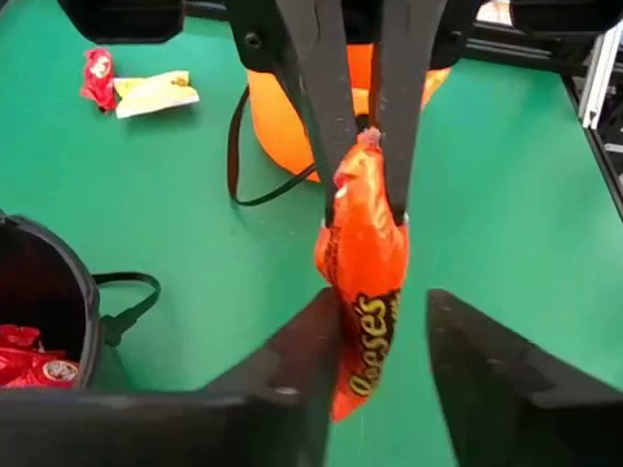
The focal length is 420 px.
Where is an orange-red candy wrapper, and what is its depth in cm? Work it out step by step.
Location: (362, 244)
Endpoints: (323, 275), (404, 275)
Size in pixels = 404 − 323 = 81 px
True size ≈ 1.9 cm
Depth = focal length × true size / size in pixels = 420 × 1.9 / 81 = 9.9 cm
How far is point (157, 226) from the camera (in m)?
0.367
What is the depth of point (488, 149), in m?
0.485
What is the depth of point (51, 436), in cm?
3.7
